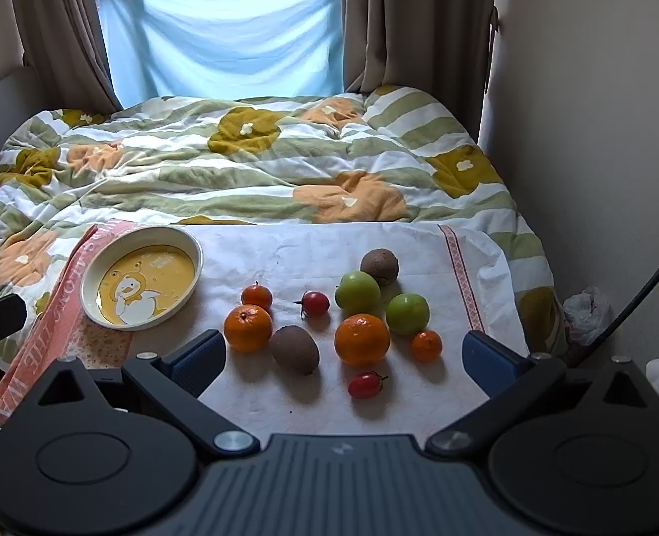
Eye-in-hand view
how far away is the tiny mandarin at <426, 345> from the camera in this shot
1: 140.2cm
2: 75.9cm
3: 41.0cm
3
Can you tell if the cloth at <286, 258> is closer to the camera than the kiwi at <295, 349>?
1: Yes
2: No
2
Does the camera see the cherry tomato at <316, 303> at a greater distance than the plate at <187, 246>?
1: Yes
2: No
2
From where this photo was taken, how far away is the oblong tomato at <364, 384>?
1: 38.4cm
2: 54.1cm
1
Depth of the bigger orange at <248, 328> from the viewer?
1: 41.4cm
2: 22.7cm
1
